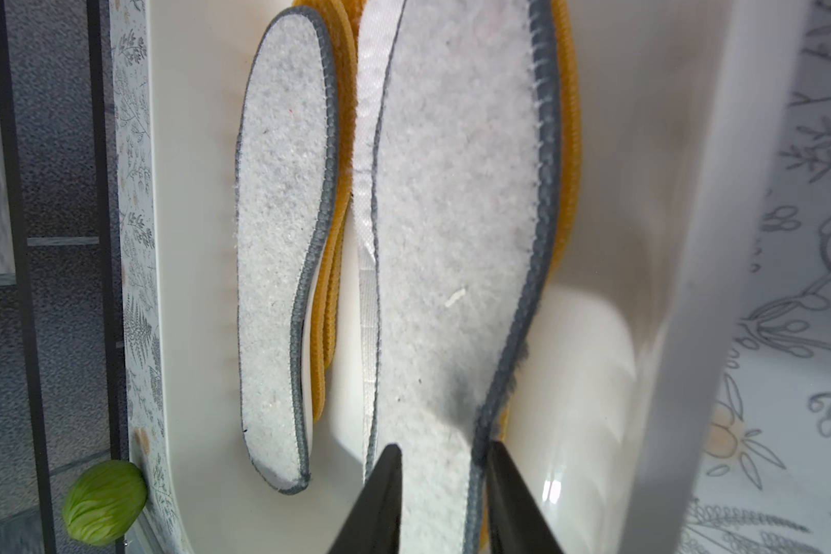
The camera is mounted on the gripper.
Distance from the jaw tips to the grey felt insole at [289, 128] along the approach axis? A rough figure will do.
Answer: Looks like 12 centimetres.
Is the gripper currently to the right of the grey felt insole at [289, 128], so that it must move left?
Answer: yes
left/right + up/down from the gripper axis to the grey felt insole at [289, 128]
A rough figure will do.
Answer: Go 8 centimetres left and 7 centimetres up.
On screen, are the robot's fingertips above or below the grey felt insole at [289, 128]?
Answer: In the image, the robot's fingertips are below the grey felt insole at [289, 128].
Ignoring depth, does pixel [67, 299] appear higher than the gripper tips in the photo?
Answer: Yes.
